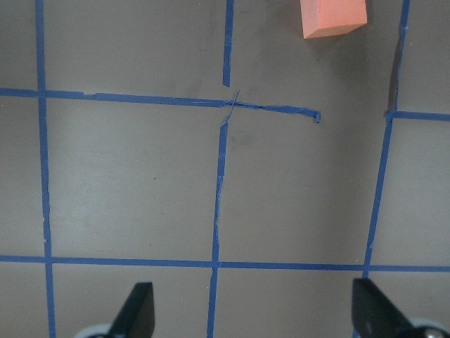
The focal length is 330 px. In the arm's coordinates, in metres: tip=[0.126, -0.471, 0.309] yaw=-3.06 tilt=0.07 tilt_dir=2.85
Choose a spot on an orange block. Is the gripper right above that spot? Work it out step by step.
Orange block: at (325, 17)
Going straight down, the gripper lands at: (221, 181)
Gap right in the picture ≈ 0.124 m
Gap up in the picture ≈ 0.203 m
Picture right, in the arm's axes = (cos(yaw), sin(yaw)) = (cos(-3.06), sin(-3.06)) = (-0.997, -0.082)
Picture up, in the arm's axes = (-sin(yaw), cos(yaw)) = (0.082, -0.997)
Move = gap right * picture right + gap up * picture up = 0.124 * (-0.997, -0.082) + 0.203 * (0.082, -0.997) = (-0.107, -0.213) m
Target = tip + move = (0.126, -0.471) + (-0.107, -0.213) = (0.019, -0.684) m
Length of the move = sqrt((-0.107)^2 + (-0.213)^2) = 0.238 m
Lined up (within 0.02 m)? 0.238 >= 0.02, so no
